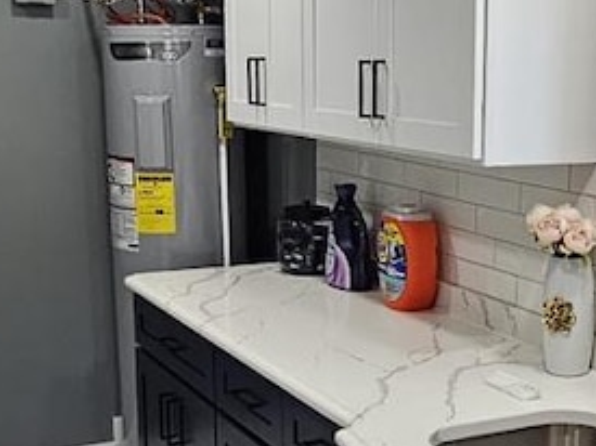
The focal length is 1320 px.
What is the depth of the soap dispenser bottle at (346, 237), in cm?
367.2
